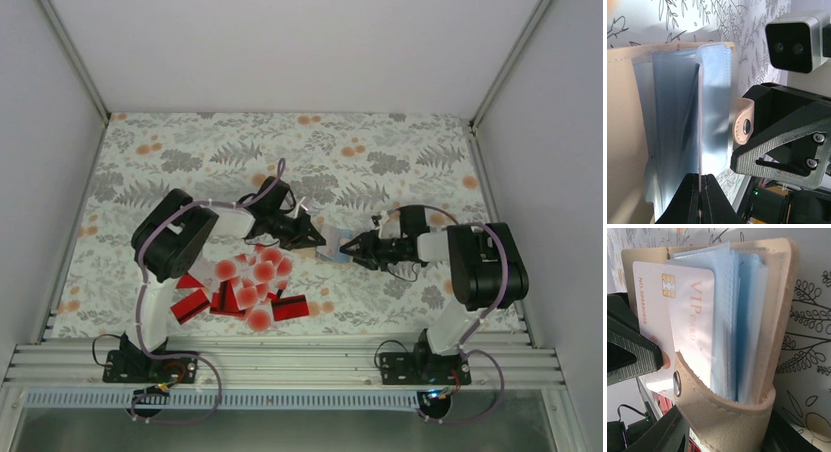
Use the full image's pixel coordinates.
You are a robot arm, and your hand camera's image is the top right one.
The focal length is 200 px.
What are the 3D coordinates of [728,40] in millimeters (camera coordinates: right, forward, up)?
(7, 166, 58)

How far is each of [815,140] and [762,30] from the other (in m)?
0.168

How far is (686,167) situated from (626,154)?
0.043m

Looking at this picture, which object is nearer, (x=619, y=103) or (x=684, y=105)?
(x=619, y=103)

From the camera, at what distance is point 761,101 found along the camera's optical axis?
0.185 m

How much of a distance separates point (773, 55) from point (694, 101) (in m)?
0.102

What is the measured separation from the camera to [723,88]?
13.3cm

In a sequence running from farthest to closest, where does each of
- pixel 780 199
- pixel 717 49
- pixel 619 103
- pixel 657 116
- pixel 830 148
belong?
pixel 780 199 → pixel 830 148 → pixel 717 49 → pixel 657 116 → pixel 619 103

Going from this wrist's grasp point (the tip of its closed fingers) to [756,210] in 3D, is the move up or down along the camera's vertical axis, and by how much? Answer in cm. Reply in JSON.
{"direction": "down", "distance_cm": 15.2}

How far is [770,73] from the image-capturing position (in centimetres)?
39.5

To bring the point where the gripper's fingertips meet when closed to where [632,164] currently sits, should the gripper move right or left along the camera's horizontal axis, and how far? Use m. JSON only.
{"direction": "left", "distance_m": 0.029}

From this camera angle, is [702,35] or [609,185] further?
[702,35]

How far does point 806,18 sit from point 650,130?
132 mm

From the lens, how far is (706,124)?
12.4 cm

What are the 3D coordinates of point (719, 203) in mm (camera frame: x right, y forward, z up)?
(0, 64, -29)

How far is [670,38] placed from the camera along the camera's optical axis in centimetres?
9.7

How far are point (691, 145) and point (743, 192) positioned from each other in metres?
0.305

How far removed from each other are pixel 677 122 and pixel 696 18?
0.060 meters

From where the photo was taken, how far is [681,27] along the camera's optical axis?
0.340 ft

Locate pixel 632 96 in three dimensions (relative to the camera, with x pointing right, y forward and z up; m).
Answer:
(-0.035, 0.078, 0.006)

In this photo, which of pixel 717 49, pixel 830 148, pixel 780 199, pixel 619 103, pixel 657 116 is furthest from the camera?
pixel 780 199

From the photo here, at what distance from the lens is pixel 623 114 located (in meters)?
0.074

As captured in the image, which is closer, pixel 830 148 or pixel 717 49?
pixel 717 49

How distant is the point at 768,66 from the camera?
0.354 m

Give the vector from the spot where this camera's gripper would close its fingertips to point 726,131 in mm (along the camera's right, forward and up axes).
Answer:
(14, 53, 20)

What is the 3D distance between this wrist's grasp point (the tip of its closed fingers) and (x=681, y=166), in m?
0.023

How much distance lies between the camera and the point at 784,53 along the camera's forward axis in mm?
174
